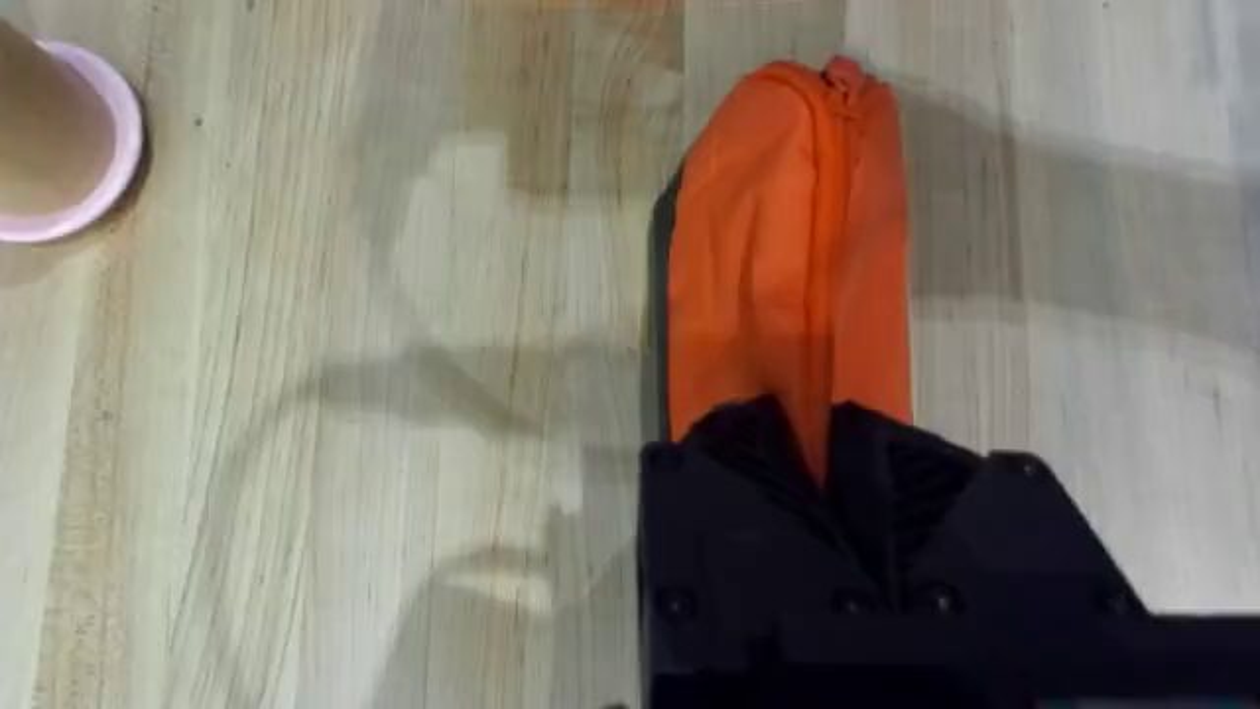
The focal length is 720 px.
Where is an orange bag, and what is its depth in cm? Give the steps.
Location: (784, 312)
Edge pixels: (778, 63), (789, 416)
Apparent size = √((789 - 778)² + (416 - 63)²) = 353 px
Actual size ≈ 9.9 cm
Distance = focal length · actual size / apparent size = 720 · 9.9 / 353 = 20.2 cm
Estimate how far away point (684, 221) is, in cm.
21.6
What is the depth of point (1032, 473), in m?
0.15
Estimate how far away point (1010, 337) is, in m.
0.28
